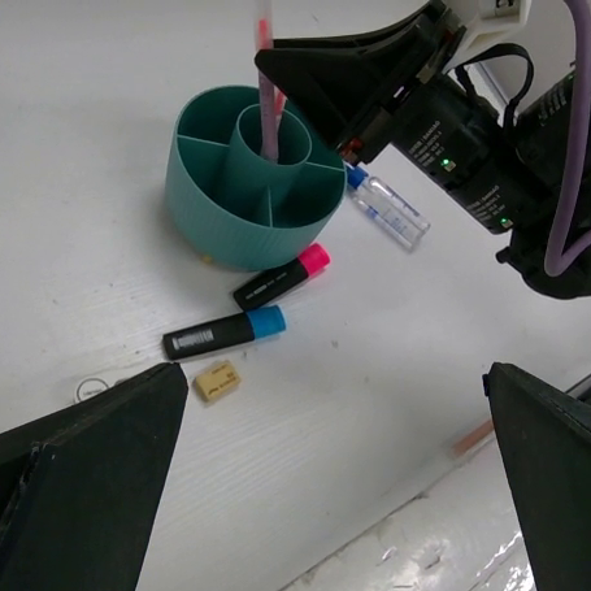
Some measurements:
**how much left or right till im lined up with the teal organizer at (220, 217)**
0.098 meters left

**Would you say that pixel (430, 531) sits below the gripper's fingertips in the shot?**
yes

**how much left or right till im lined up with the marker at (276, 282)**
0.067 meters left

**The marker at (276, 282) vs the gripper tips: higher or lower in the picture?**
higher

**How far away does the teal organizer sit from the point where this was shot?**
approx. 0.392 meters

